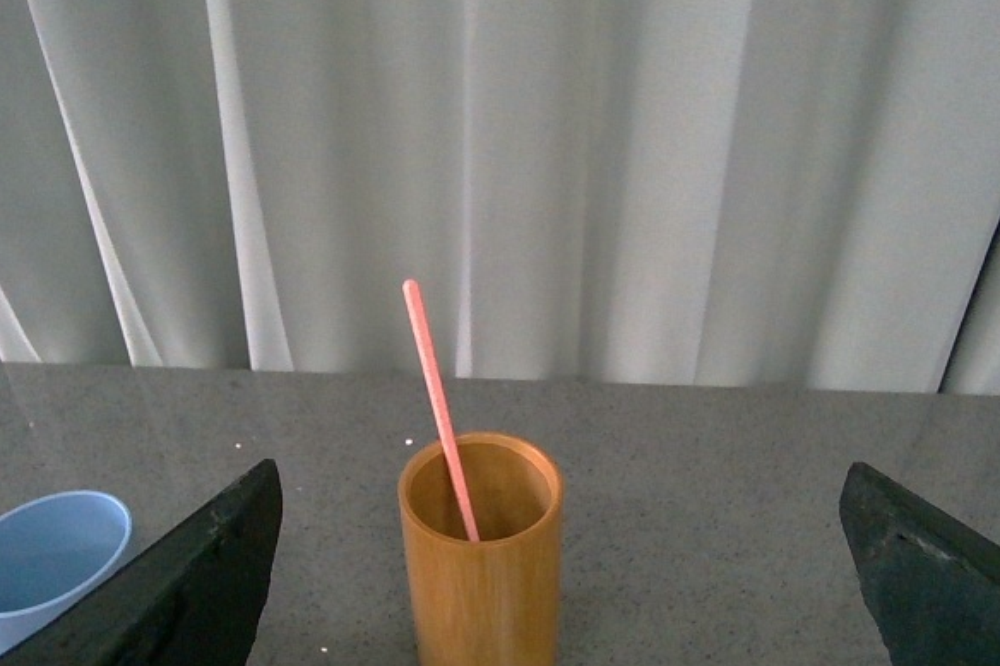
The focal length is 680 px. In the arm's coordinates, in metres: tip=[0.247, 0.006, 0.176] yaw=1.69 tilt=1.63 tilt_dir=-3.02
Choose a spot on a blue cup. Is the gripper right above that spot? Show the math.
Blue cup: at (40, 567)
Where the gripper would land: below the picture
Offset right in the picture ≈ -0.260 m
Offset up in the picture ≈ 0.191 m
Picture right, in the arm's axes = (cos(yaw), sin(yaw)) = (cos(1.69), sin(1.69)) = (-0.119, 0.993)
Picture up, in the arm's axes = (-sin(yaw), cos(yaw)) = (-0.993, -0.119)
Move = offset right × picture right + offset up × picture up = -0.260 × (-0.119, 0.993) + 0.191 × (-0.993, -0.119) = (-0.159, -0.281) m
Target = tip + move = (0.247, 0.006) + (-0.159, -0.281) = (0.088, -0.275) m
Length of the move = √((-0.159)² + (-0.281)²) = 0.323 m
Lined up (within 0.02 m)? 0.323 ≥ 0.02, so no
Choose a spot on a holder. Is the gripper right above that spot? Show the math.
Holder: at (480, 574)
Where the gripper would land: below the picture
Offset right in the picture ≈ -0.017 m
Offset up in the picture ≈ 0.150 m
Picture right, in the arm's axes = (cos(yaw), sin(yaw)) = (cos(1.69), sin(1.69)) = (-0.119, 0.993)
Picture up, in the arm's axes = (-sin(yaw), cos(yaw)) = (-0.993, -0.119)
Move = offset right × picture right + offset up × picture up = -0.017 × (-0.119, 0.993) + 0.150 × (-0.993, -0.119) = (-0.147, -0.035) m
Target = tip + move = (0.247, 0.006) + (-0.147, -0.035) = (0.100, -0.029) m
Length of the move = √((-0.147)² + (-0.035)²) = 0.151 m
Lined up (within 0.02 m)? 0.151 ≥ 0.02, so no
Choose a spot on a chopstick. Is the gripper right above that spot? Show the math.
Chopstick: at (440, 408)
Where the gripper would land: below the picture
Offset right in the picture ≈ -0.038 m
Offset up in the picture ≈ 0.223 m
Picture right, in the arm's axes = (cos(yaw), sin(yaw)) = (cos(1.69), sin(1.69)) = (-0.119, 0.993)
Picture up, in the arm's axes = (-sin(yaw), cos(yaw)) = (-0.993, -0.119)
Move = offset right × picture right + offset up × picture up = -0.038 × (-0.119, 0.993) + 0.223 × (-0.993, -0.119) = (-0.217, -0.064) m
Target = tip + move = (0.247, 0.006) + (-0.217, -0.064) = (0.030, -0.058) m
Length of the move = √((-0.217)² + (-0.064)²) = 0.226 m
Lined up (within 0.02 m)? 0.226 ≥ 0.02, so no
